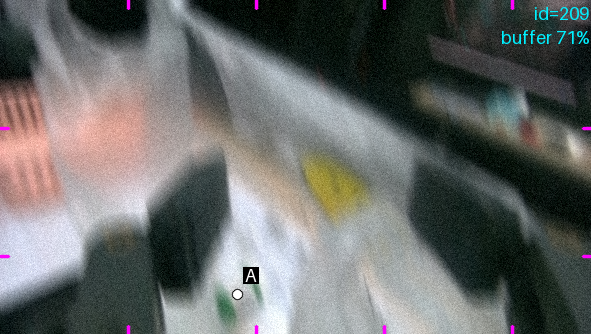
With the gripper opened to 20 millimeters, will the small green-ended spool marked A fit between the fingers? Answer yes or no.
No
